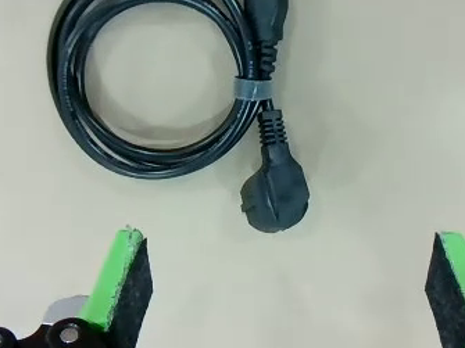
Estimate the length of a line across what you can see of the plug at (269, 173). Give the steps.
Physical size ≈ 6.0 cm
Edge pixels: (258, 122), (281, 229)
Size in pixels = √((281 − 258)² + (229 − 122)²) = 109 px
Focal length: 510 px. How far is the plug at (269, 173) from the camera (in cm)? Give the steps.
Depth = focal length × physical size ÷ size in pixels = 510 × 6.0 ÷ 109 = 28.1 cm
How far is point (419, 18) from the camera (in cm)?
28.0
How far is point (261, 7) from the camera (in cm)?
25.6
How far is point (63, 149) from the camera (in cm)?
29.8
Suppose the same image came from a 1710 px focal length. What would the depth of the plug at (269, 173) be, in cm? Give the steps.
Depth = focal length × physical size ÷ size in pixels = 1710 × 6.0 ÷ 109 = 94.1 cm
